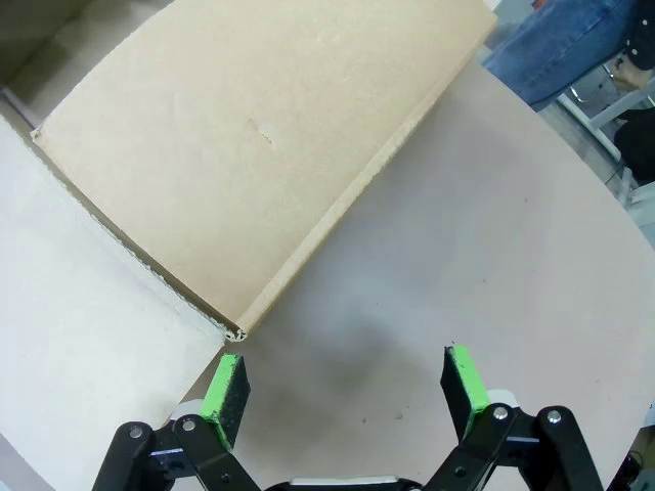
(1) Could you figure out which of point column 103, row 52 and point column 399, row 99 is farther away?
Solution: point column 103, row 52
(2) What's nearer the camera in this picture, point column 406, row 234 or point column 92, row 145?
Solution: point column 92, row 145
(3) Depth reading at point column 527, row 157? Use millimetres.
Solution: 292 millimetres
(4) please estimate depth for point column 577, row 48
Use millimetres.
Solution: 508 millimetres
(5) Given 100 millimetres, is point column 441, row 396 nearer the camera than that? Yes or no?
Solution: no
(6) If I drew a straight line from point column 399, row 99 to point column 92, row 145, how long would it be? Use millimetres.
Solution: 133 millimetres
(7) Can you measure point column 406, row 234 to point column 103, row 52? Use millimetres.
Solution: 305 millimetres
